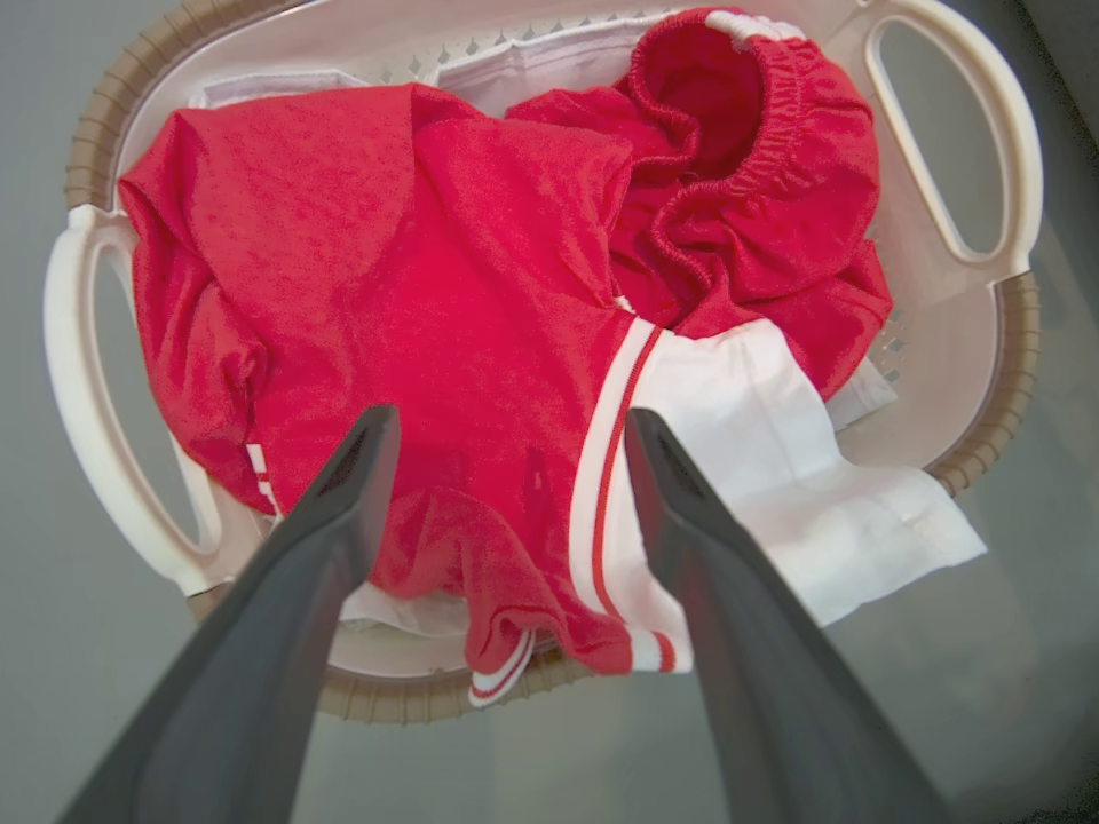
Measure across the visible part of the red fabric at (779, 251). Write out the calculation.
True span ≈ 15.8 cm
Edge pixels: (641, 40), (855, 367)
Span in pixels = √((855 - 641)² + (367 - 40)²) = 391 px
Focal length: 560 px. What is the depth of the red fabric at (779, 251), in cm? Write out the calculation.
Depth = focal length × true span / span in pixels = 560 × 15.8 / 391 = 22.6 cm
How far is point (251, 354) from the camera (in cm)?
16.8
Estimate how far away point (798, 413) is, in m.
0.213
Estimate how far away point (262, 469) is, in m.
0.188
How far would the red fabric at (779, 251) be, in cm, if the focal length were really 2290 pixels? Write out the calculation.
Depth = focal length × true span / span in pixels = 2290 × 15.8 / 391 = 92.5 cm
